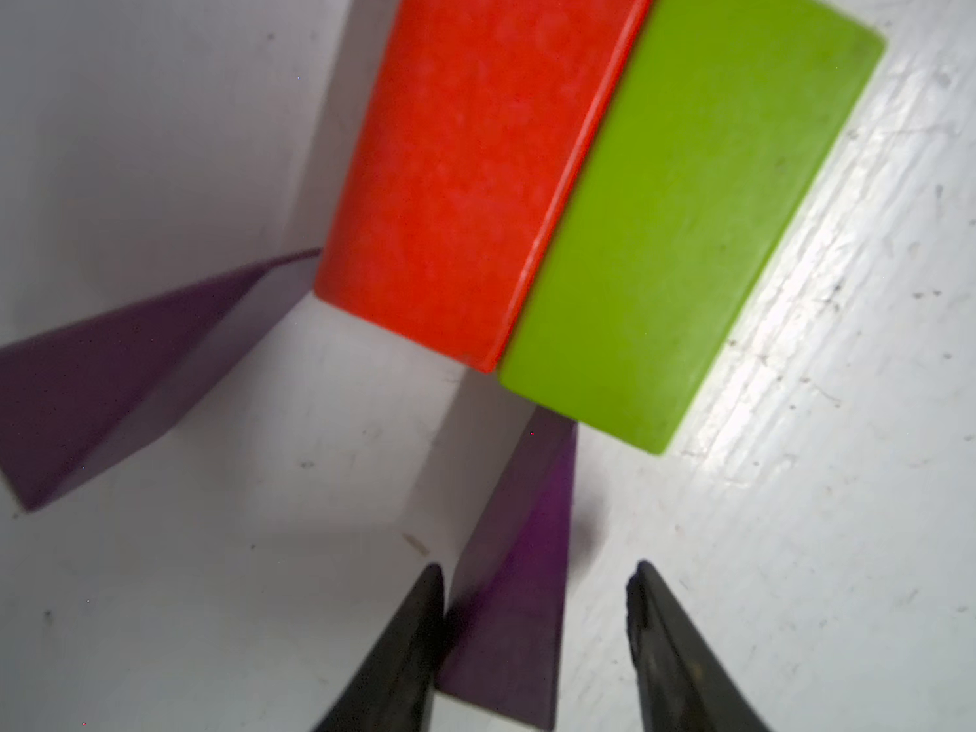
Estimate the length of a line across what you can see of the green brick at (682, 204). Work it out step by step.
Physical size ≈ 2.9 cm
Edge pixels: (589, 154), (771, 252)
Apparent size = √((771 − 589)² + (252 − 154)²) = 207 px
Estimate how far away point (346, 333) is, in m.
0.097
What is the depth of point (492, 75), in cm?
5.7
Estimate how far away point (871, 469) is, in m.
0.102
